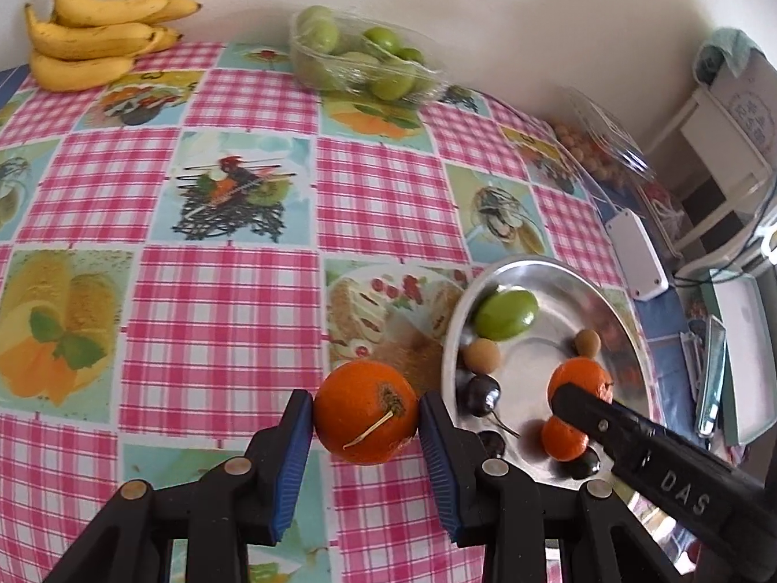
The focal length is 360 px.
how wide the small orange seen at <366, 409> is? (Unit: millimeters)
Answer:
Roughly 34 mm.
Pick the nearer of the small orange seen at <366, 409> and the steel bowl seen at <572, 307>.
Answer:
That's the small orange.
